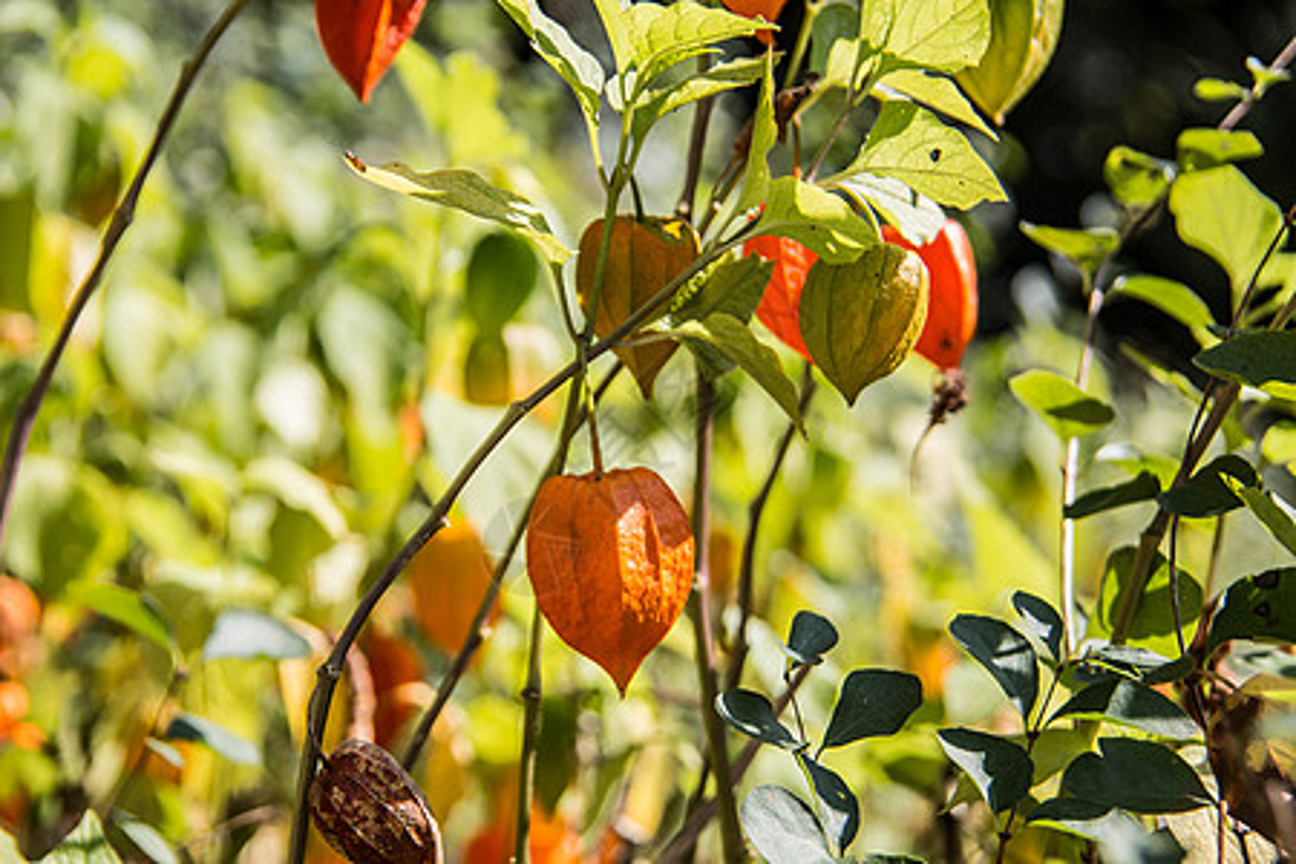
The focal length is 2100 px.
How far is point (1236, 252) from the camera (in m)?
0.657
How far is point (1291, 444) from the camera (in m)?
0.626
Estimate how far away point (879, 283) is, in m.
0.544
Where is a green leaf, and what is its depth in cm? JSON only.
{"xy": [468, 197], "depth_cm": 51.4}
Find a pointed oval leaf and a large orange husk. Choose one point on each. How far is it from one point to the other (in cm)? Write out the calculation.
Pointed oval leaf: at (1136, 779), depth: about 50.7 cm
Large orange husk: at (612, 563), depth: about 52.0 cm
Difference across the image: about 13.7 cm
Depth difference = 52.0 - 50.7 = 1.3 cm
Total distance = sqrt(difference across the image^2 + depth difference^2) = sqrt(13.7^2 + 1.3^2) = 13.8 cm
